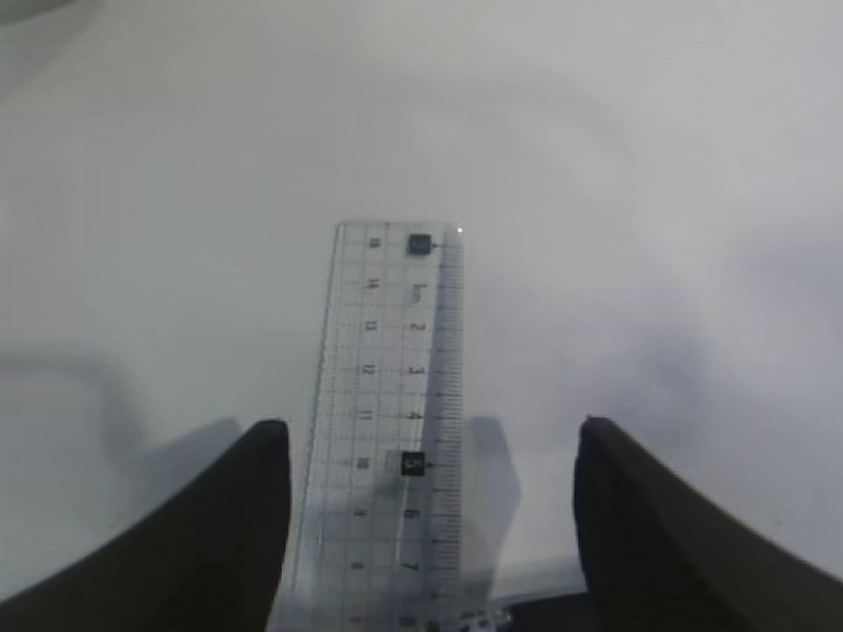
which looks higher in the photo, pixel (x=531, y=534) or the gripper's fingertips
The gripper's fingertips.

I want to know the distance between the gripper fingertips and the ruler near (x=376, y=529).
Approximately 0.029 metres.

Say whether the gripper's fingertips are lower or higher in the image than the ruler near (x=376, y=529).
Higher.

